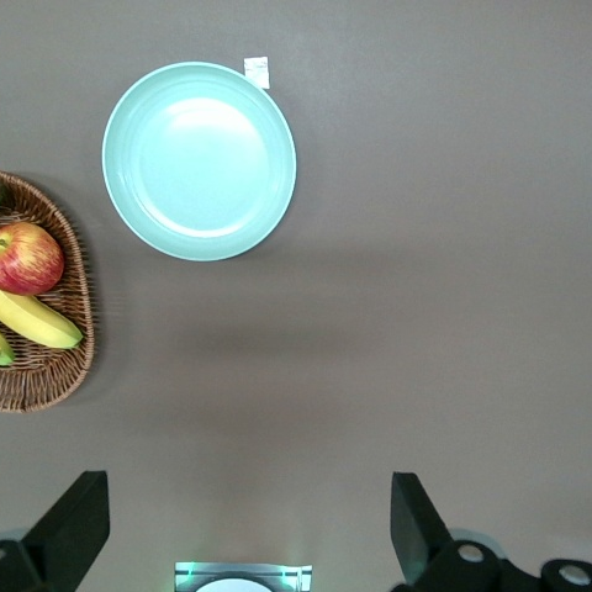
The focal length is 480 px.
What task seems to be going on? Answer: The robot may be about to move something between the basket and the plate, though it's not certain.
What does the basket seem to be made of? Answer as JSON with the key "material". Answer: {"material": "wicker"}
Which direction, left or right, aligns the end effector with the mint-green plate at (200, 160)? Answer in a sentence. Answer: To grasp the mint-green plate at (200, 160), the jaws have to slide left.
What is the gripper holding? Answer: Nothing
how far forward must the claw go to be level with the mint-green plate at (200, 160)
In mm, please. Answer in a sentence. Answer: The axial distance from the jaws to the mint-green plate at (200, 160) is 360mm.
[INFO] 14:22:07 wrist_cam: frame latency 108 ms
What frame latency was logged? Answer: 108 ms
